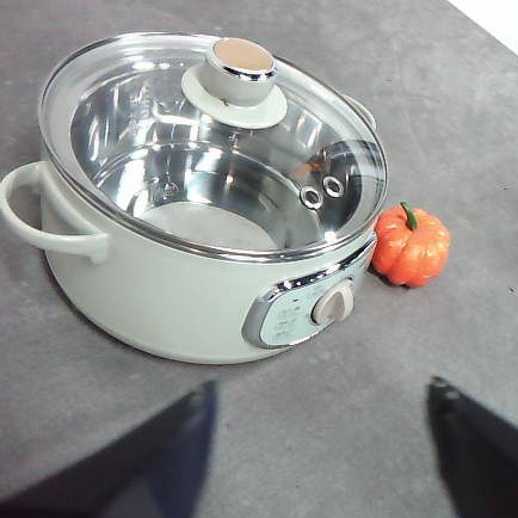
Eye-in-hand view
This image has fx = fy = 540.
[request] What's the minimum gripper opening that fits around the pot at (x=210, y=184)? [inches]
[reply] 9.0 inches.
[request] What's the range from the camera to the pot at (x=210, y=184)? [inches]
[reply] 19.6 inches.
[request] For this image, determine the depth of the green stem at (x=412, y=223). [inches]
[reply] 19.9 inches.
